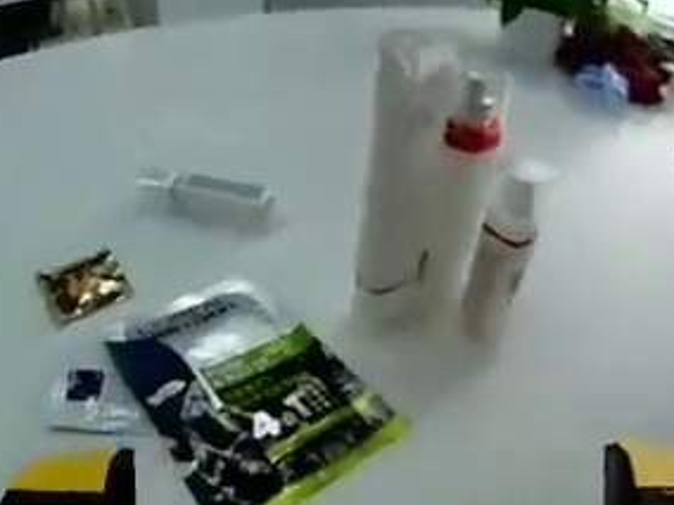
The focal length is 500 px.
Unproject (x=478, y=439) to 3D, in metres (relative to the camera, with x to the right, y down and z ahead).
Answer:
(0.077, 0.104, 0.258)

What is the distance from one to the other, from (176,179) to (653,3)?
2289mm

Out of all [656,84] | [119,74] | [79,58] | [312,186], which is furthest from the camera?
[656,84]

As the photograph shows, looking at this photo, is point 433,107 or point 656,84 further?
point 656,84

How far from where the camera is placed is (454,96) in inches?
10.27

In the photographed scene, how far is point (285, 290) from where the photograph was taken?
0.345m

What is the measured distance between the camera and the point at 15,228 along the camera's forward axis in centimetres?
37.2

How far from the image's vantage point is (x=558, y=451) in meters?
0.251

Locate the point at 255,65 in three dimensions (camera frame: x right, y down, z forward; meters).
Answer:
(-0.134, -0.302, 0.767)

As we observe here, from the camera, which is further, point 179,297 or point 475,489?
point 179,297

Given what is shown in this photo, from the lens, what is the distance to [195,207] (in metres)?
0.407

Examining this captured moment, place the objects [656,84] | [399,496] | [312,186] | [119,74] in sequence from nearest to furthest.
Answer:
1. [399,496]
2. [312,186]
3. [119,74]
4. [656,84]

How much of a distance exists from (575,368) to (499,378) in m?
0.058

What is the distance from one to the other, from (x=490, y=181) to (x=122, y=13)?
2849mm

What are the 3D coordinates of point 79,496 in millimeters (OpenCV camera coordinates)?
(-51, 48, 81)

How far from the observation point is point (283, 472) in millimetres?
232

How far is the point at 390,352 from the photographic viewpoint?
12.13 inches

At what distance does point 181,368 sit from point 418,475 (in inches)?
5.71

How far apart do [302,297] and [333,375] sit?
72 mm

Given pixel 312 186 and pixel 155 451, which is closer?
pixel 155 451

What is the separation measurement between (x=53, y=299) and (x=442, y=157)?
0.276 meters

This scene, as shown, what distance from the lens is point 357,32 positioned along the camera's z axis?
40.99 inches

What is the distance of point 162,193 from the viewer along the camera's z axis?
0.434 metres
